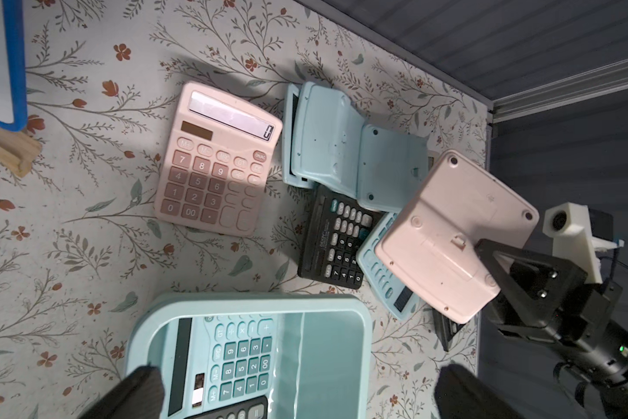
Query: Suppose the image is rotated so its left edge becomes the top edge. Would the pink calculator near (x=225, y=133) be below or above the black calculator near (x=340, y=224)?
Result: Above.
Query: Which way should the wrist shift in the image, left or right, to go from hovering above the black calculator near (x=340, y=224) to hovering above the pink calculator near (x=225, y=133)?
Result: Left.
